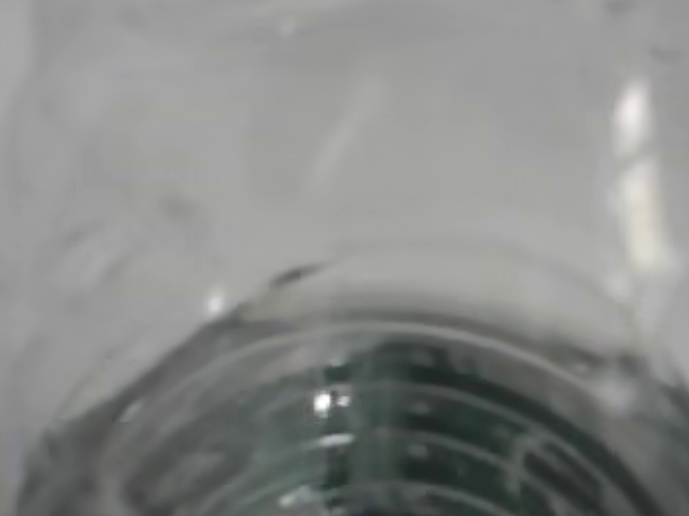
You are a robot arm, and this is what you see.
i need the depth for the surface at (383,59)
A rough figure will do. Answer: About 39 centimeters.
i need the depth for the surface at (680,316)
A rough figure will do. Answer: About 26 centimeters.
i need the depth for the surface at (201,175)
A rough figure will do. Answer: About 30 centimeters.
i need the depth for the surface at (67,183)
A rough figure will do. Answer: About 29 centimeters.
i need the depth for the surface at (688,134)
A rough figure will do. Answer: About 35 centimeters.
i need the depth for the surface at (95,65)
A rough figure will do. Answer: About 37 centimeters.
